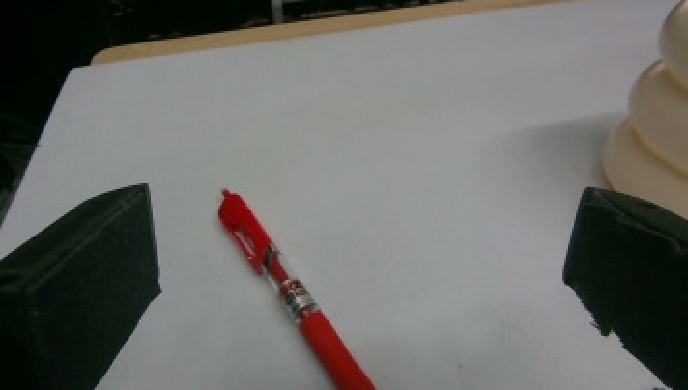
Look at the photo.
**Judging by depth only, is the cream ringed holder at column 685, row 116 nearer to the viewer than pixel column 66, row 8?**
yes

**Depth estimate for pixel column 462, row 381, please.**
16.0 cm

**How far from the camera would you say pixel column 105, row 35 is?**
118.6 cm

